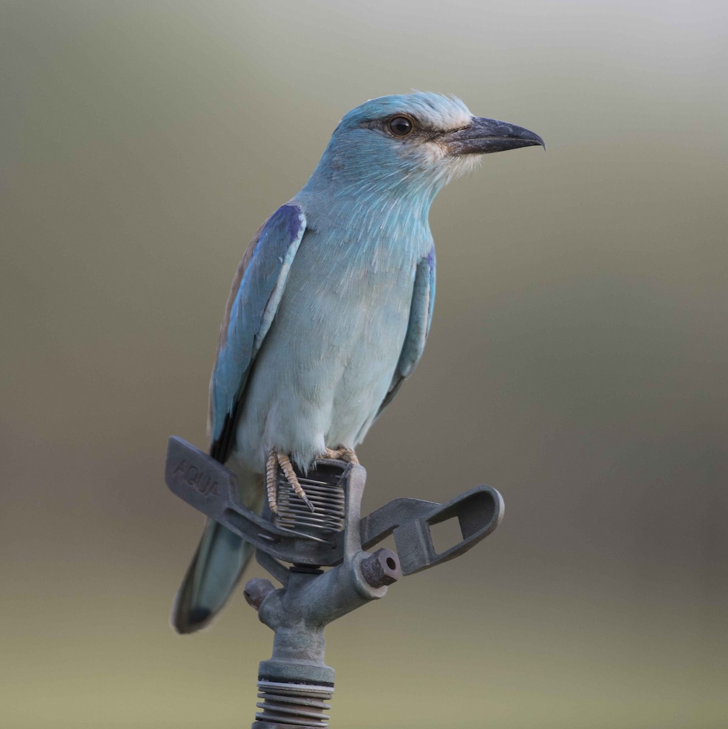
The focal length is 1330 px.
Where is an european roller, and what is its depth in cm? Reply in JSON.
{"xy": [329, 311], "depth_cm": 63.4}
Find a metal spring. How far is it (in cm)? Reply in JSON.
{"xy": [308, 518], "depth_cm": 53.8}
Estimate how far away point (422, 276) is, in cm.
66.6
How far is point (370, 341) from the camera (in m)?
0.65
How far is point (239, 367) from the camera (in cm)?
65.2
